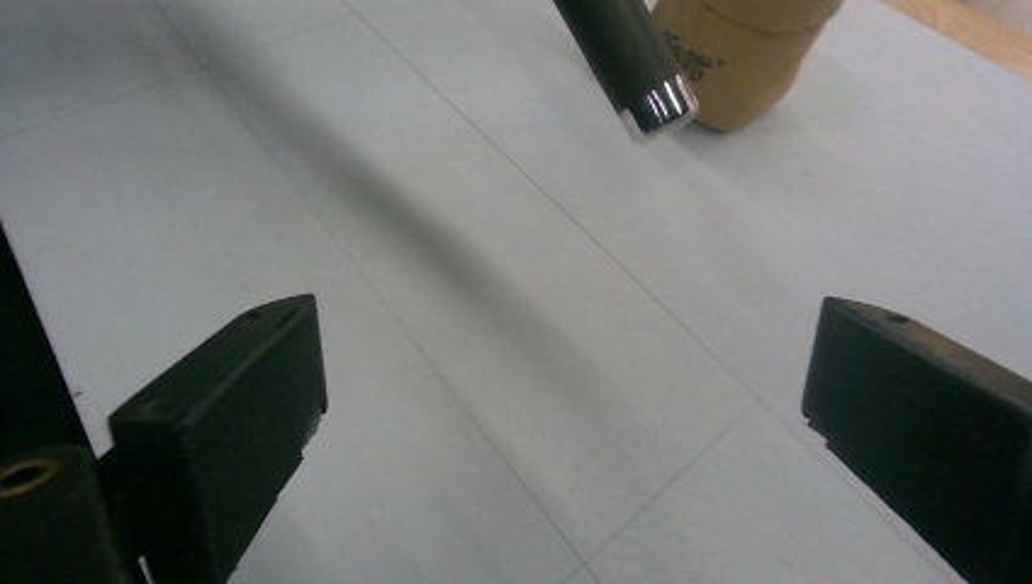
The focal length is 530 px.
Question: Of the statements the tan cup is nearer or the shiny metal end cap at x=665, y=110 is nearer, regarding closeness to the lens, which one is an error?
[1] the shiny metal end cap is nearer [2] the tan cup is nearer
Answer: [2]

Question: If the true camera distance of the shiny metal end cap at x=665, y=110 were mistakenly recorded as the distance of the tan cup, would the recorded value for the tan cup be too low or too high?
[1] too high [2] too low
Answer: [2]

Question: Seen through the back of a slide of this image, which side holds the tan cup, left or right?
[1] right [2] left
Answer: [2]

